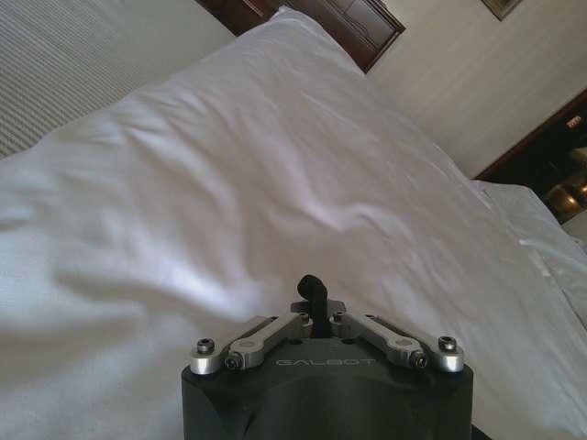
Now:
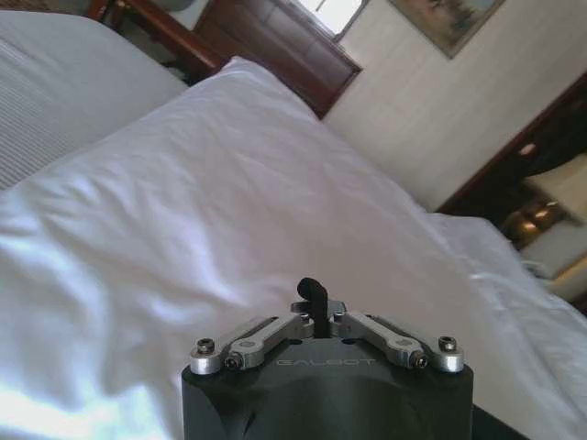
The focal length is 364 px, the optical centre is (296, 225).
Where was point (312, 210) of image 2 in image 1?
[376, 156]
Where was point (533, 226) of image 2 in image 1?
[575, 202]
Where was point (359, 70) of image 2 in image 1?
[402, 29]
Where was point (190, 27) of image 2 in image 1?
out of view
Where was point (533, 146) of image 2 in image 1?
[579, 118]
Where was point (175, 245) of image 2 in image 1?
[271, 166]
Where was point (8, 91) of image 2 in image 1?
[80, 24]
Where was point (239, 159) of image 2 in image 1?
[306, 100]
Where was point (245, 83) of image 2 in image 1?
[298, 31]
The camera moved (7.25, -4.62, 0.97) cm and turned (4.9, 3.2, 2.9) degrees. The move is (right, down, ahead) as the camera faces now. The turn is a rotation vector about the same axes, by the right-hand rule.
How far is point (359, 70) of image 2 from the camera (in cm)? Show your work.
Match in image 1: (402, 29)
Lens distortion: small
Without the rotation = (402, 29) rotated by (-4.9, -3.2, -2.9) degrees = (368, 66)
Shift in x = 368 − 359 = 9 px, too small to triangulate
Depth by eye ≈ 264.8 cm
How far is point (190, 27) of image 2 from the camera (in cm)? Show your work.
Match in image 1: out of view, so can't triangulate
Depth by eye ≈ 288.8 cm
